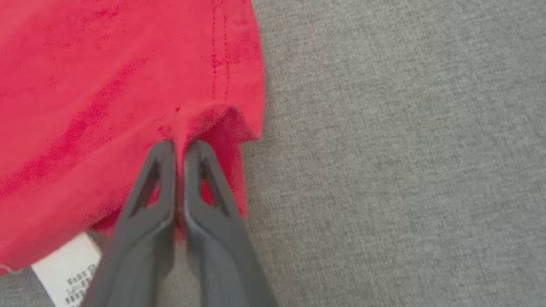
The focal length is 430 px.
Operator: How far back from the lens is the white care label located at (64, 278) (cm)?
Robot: It's roughly 13.5 cm from the lens.
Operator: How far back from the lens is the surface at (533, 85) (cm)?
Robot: It's roughly 15.5 cm from the lens.
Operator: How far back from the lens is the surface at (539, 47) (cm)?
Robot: It's roughly 15.8 cm from the lens.
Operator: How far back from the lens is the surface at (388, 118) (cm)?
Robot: It's roughly 15.7 cm from the lens.
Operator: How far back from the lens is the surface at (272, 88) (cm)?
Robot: It's roughly 16.4 cm from the lens.
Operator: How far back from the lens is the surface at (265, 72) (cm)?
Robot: It's roughly 16.7 cm from the lens.
